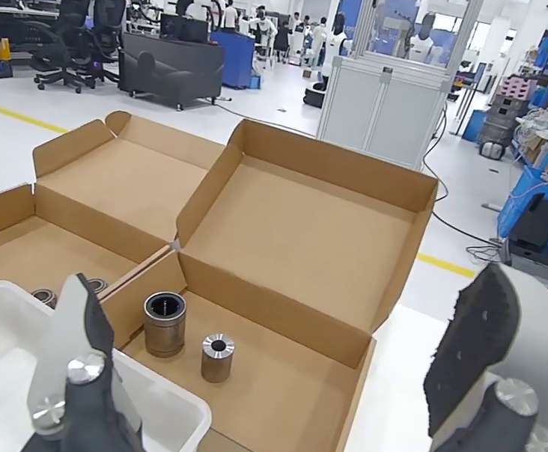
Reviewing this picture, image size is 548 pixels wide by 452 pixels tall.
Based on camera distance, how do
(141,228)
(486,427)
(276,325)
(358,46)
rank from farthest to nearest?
(358,46), (141,228), (276,325), (486,427)

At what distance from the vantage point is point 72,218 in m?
0.639

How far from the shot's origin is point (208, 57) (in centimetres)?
397.7

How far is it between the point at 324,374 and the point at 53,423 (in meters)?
0.445

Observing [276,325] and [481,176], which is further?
[481,176]

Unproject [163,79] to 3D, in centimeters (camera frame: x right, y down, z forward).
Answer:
(-113.6, -147.8, 377.5)

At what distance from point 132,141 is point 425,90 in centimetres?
264.0

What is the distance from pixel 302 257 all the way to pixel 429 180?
8.37 inches

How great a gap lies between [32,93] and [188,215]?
13.332ft

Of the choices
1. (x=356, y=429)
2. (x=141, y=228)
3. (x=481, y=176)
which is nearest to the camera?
(x=356, y=429)

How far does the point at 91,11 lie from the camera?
3990mm

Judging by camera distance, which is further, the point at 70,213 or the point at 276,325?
the point at 70,213

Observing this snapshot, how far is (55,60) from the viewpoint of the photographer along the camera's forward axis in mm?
3993

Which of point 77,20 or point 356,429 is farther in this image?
point 77,20

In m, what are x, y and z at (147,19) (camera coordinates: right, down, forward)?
(-1.360, -2.197, 3.981)

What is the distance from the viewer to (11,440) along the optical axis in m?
0.345

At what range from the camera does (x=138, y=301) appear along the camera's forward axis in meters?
0.482

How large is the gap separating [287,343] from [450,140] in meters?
5.188

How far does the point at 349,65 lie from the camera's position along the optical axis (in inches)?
116.55

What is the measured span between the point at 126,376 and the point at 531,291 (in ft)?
1.195

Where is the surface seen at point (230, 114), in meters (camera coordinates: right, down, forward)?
(-0.510, -1.235, 4.146)

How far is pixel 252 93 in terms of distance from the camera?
17.335 ft

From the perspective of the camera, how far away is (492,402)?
6.9cm
